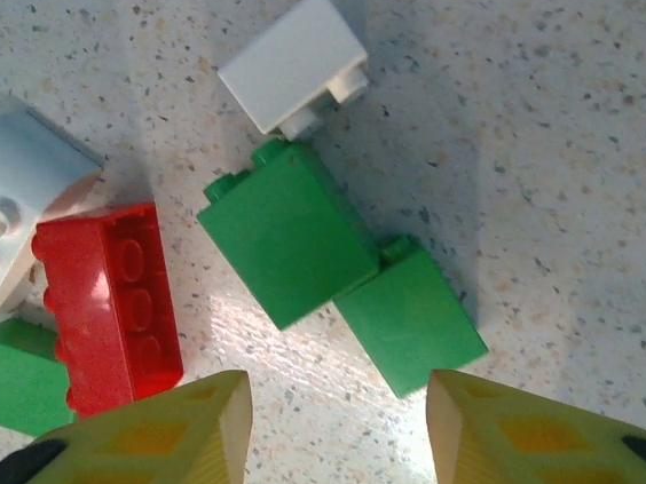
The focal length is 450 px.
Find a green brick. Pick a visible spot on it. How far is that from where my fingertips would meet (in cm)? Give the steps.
Where the fingertips would meet: at (338, 392), depth ≈ 9.3 cm
Green brick: at (17, 381), depth ≈ 14.9 cm
Ahead = object depth - fingertip depth = 14.9 - 9.3 = 5.6 cm
Right of the fingertips ≈ -10.7 cm
Down from the fingertips ≈ 1.8 cm
Total distance = √(ahead² + right² + down²) = √(5.6² + (-10.7)² + 1.8²) = 12.2 cm
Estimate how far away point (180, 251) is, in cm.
15.1
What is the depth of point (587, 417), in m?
0.07
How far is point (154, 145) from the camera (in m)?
0.14
